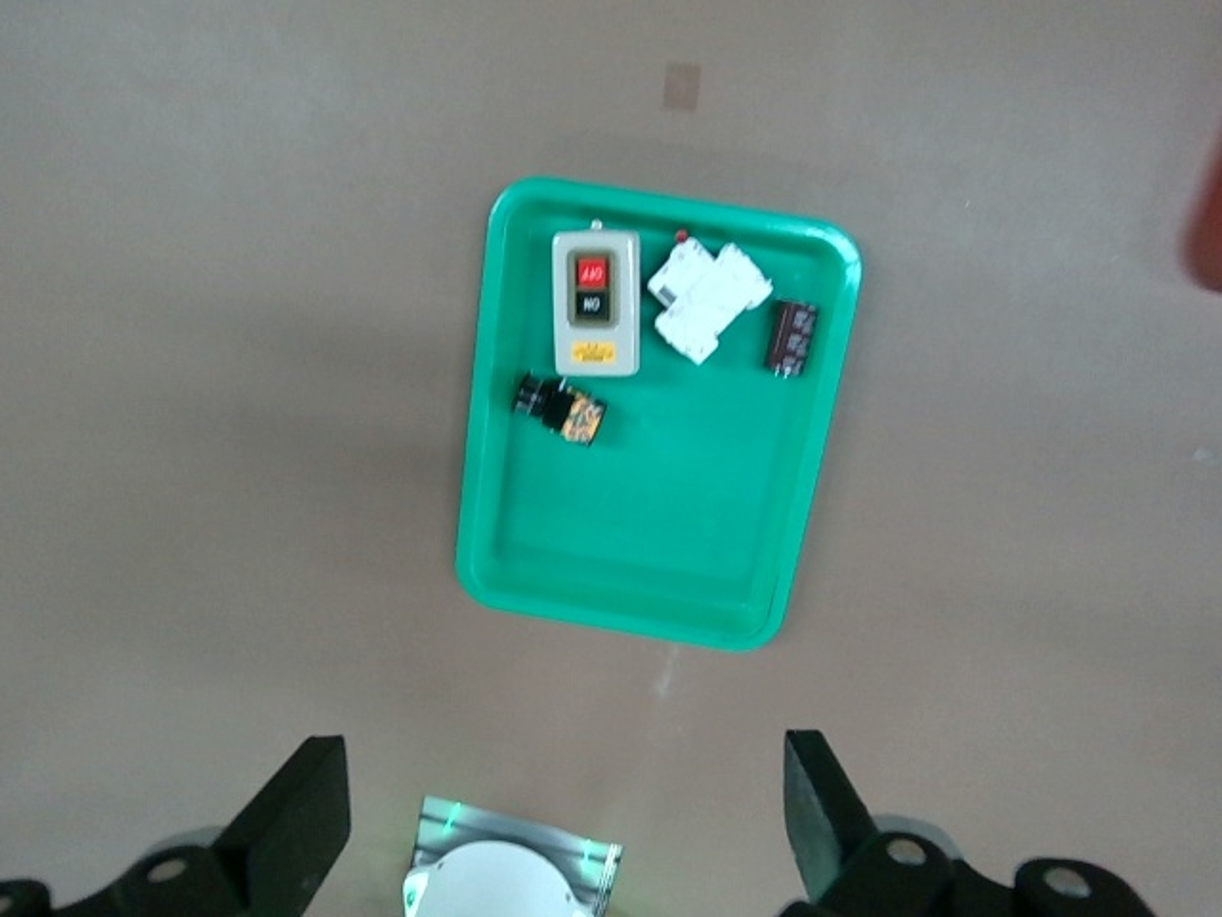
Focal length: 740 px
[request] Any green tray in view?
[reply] Yes
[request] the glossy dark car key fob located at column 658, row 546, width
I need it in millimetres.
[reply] I can't spot any glossy dark car key fob.
